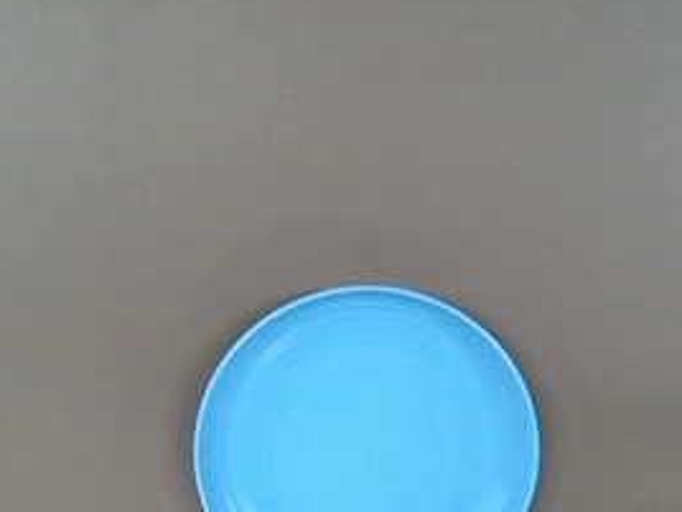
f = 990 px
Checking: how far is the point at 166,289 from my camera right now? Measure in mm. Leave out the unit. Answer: 575
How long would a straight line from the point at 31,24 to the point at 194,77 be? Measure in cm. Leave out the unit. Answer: 9
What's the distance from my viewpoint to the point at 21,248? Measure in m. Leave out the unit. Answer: 0.57
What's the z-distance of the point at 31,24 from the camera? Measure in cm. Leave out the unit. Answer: 56
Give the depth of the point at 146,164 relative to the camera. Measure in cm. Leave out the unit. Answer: 57
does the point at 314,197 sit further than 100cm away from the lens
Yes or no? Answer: no
